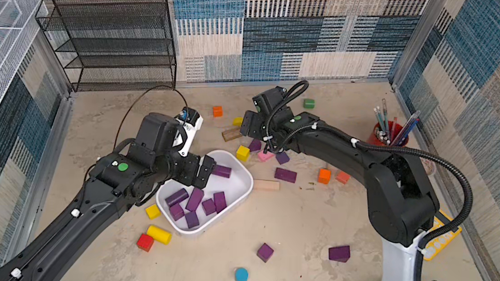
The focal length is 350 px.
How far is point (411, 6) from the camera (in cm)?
104.8
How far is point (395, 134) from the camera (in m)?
0.972
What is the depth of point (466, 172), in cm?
93.7
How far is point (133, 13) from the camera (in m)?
1.047
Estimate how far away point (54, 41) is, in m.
1.112
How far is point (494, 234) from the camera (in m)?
0.849
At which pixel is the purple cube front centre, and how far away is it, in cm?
(265, 252), 84.5 cm
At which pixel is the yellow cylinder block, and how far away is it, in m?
(164, 237), 0.872 m
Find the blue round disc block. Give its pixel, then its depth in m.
(241, 274), 0.815 m
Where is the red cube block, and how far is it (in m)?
(145, 242), 0.871 m
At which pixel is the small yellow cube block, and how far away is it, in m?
(154, 212), 0.880 m
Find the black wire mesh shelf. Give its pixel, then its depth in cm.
(89, 28), 108.0 cm
